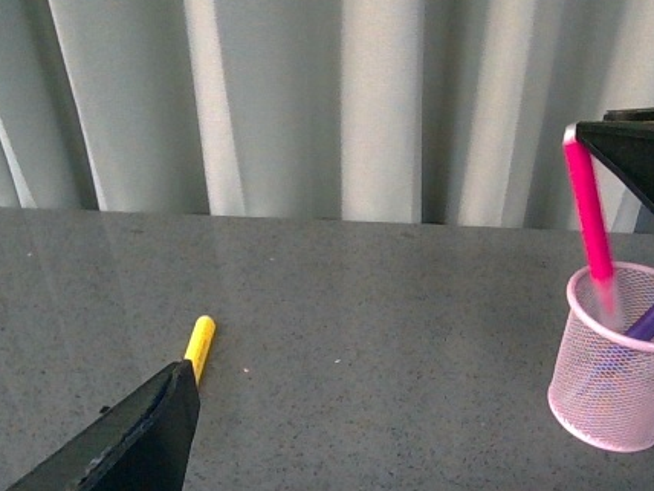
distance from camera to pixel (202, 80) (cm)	60
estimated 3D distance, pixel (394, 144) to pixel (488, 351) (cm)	24
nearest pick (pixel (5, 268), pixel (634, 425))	pixel (634, 425)
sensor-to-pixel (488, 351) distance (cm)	48
